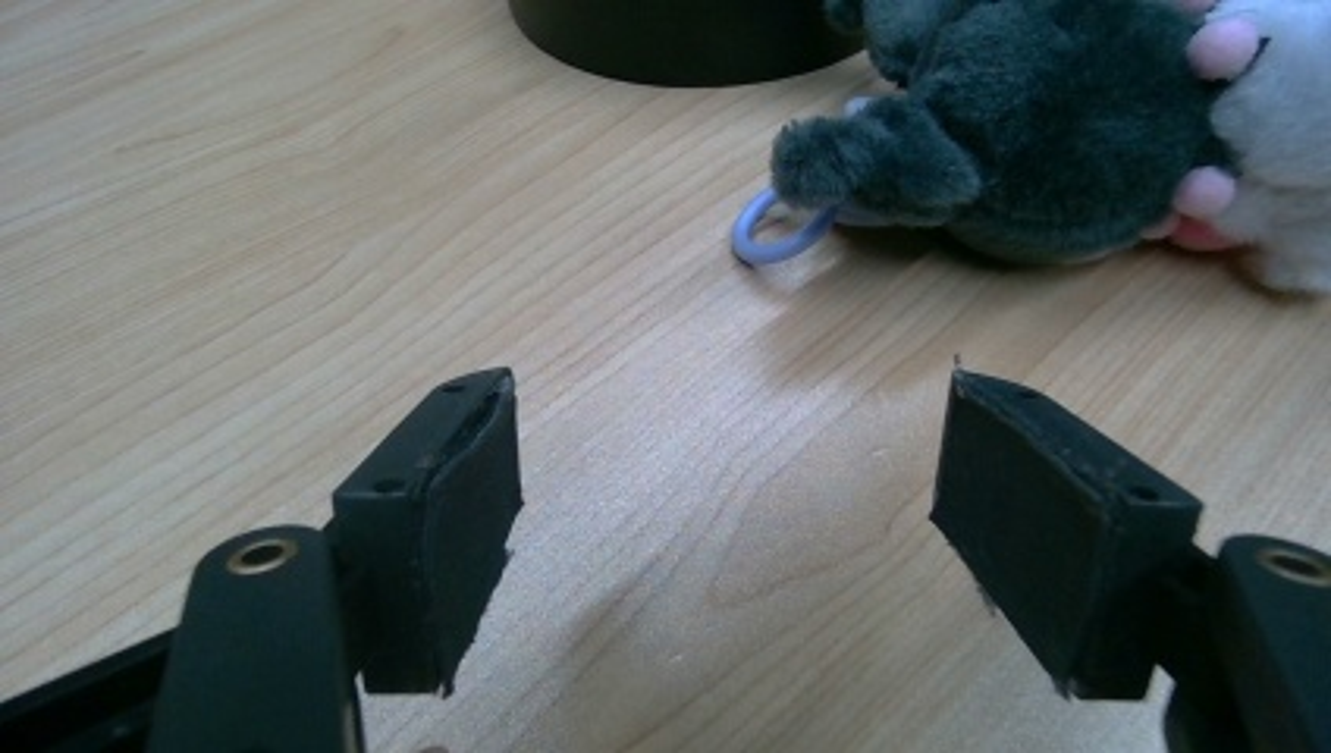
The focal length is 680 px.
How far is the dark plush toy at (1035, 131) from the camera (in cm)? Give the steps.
Physical size ≈ 8.2 cm
Endpoints: (783, 131), (1210, 131)
Size in pixels = 1210 − 783 = 427 px
Depth = focal length × physical size / size in pixels = 680 × 8.2 / 427 = 13.1 cm
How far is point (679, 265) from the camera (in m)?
0.167
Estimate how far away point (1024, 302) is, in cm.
15.3
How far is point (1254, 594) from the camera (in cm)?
5.7
